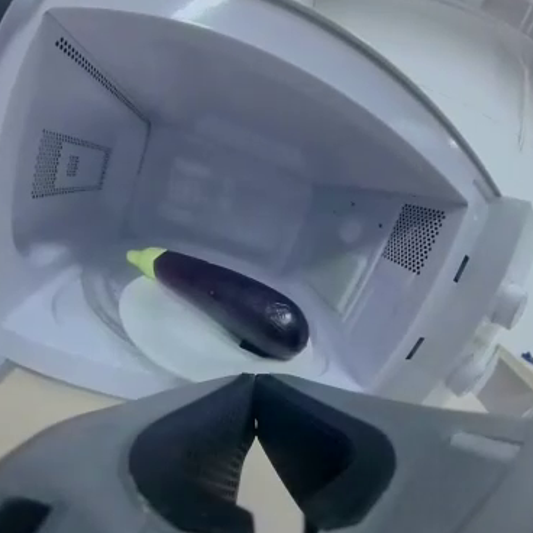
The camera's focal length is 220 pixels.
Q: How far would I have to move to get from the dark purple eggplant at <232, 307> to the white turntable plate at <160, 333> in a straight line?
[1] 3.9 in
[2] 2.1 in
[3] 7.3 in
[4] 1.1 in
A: [2] 2.1 in
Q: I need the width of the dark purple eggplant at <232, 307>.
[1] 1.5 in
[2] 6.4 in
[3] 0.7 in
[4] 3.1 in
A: [1] 1.5 in
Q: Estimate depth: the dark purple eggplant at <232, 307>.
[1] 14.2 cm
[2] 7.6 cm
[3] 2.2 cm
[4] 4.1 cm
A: [1] 14.2 cm
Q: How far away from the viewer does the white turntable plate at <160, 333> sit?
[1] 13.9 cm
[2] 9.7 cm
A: [1] 13.9 cm
